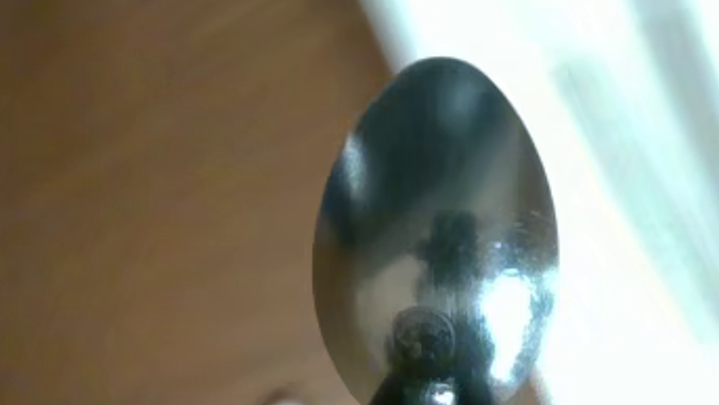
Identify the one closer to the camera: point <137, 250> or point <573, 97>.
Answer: point <573, 97>
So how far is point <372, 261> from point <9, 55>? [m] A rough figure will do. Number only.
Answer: 0.31
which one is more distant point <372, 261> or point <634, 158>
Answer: point <634, 158>
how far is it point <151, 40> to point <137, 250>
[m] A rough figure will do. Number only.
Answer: 0.10
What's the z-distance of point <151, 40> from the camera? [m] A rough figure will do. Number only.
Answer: 0.31
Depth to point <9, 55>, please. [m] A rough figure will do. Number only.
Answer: 0.34
